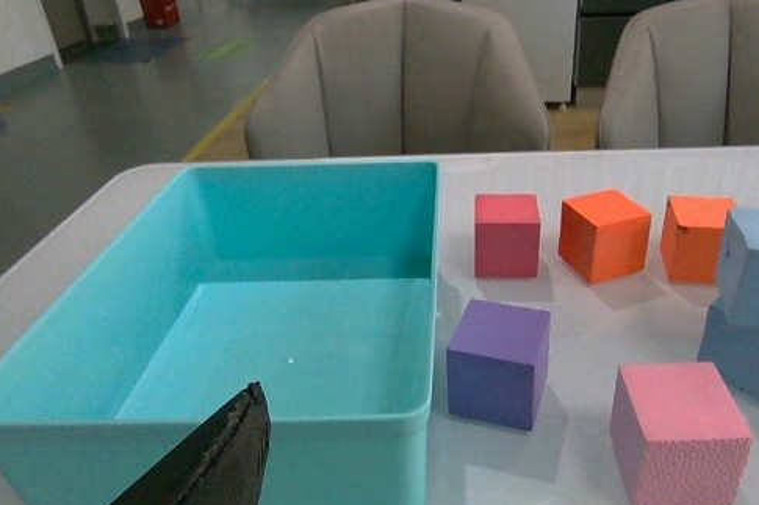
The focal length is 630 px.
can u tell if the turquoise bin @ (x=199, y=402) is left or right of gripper left
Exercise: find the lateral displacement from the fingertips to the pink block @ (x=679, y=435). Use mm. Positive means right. +116
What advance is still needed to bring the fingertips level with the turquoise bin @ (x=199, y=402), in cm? 25.6
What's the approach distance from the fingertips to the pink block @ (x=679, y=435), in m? 0.161
